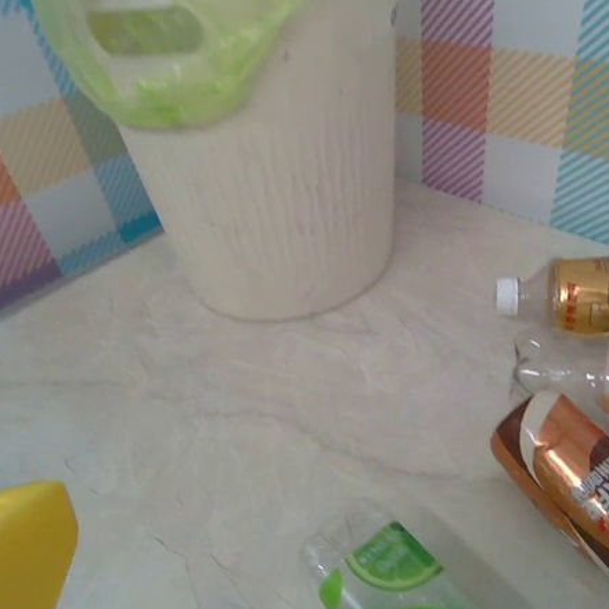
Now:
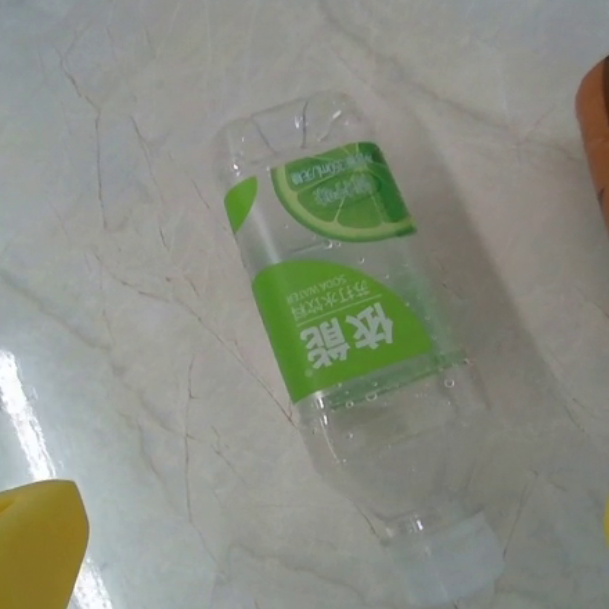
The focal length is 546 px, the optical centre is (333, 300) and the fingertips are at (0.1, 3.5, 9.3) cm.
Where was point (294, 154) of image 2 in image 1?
[353, 545]
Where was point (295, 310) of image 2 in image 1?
out of view
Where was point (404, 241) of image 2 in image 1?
[441, 576]
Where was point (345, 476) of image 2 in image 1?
out of view
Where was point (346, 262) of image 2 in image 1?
[415, 603]
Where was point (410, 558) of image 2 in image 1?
out of view
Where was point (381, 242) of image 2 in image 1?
[429, 582]
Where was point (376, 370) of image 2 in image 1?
out of view
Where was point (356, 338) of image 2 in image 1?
out of view
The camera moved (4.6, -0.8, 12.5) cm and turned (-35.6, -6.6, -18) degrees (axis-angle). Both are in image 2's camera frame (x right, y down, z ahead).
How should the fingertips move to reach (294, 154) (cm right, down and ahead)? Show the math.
Same point in image 1: (353, 545)
Lens distortion: small
Corrected for the turn = (353, 545) rotated by (35.6, 6.6, 18) degrees = (394, 199)
Shift in x = 394 - 294 = 100 px
Pixels from centre = 394 - 333 = 61 px
Depth = (focal length * move right - pixels from centre * move ahead) / shift = (546 * 4.6 - 61 * 12.5) / 100 = (2511.6 - 762.5) / 100 = 1749.1 / 100 = 17.5 cm
Right of the camera = (x - centre x) * depth / focal length = (294 - 333) * 17.5 / 546 = -1.2 cm
Down from the camera = (y - centre y) * depth / focal length = (154 - 300) * 17.5 / 546 = -4.7 cm
From the fingertips = (right, down, depth) - fingertips = (-1.2, -4.7, 17.5) - (0.1, 3.5, 9.3) = (-1.3, -8.2, 8.2) cm
If I closed now, would that point be between the fingertips? no
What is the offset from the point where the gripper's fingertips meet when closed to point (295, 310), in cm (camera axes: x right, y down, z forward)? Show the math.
Same point in image 1: out of view, so can't triangulate
Depth by eye ~ 15.8 cm
Right of the camera = (x - centre x) * depth / focal length = (295 - 333) * 15.8 / 546 = -1.1 cm
Down from the camera = (y - centre y) * depth / focal length = (310 - 300) * 15.8 / 546 = 0.3 cm
From the fingertips = (right, down, depth) - fingertips = (-1.1, 0.3, 15.8) - (0.1, 3.5, 9.3) = (-1.2, -3.2, 6.5) cm
If I closed now, would that point be between the fingertips? no
